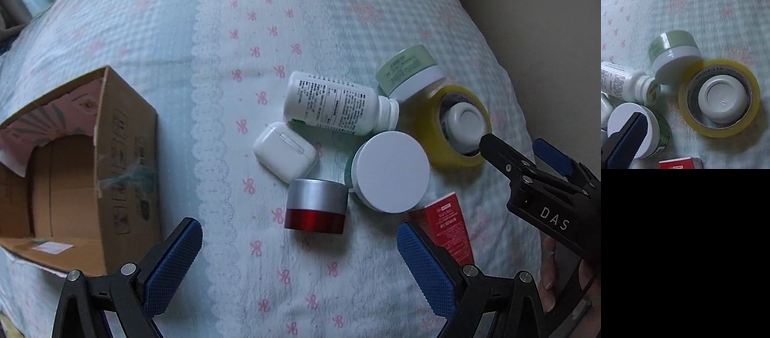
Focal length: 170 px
closer to camera (point (750, 56) vs point (625, 110)) ... Point (625, 110)
closer to camera (the tape roll seen at (718, 98) vs point (602, 3)) ... The tape roll seen at (718, 98)
closer to camera (point (663, 62) vs point (737, 38)) ... Point (663, 62)
closer to camera (point (687, 103) vs point (606, 124)) ... Point (687, 103)
point (602, 3) to point (737, 38) dist ... 13.8 inches
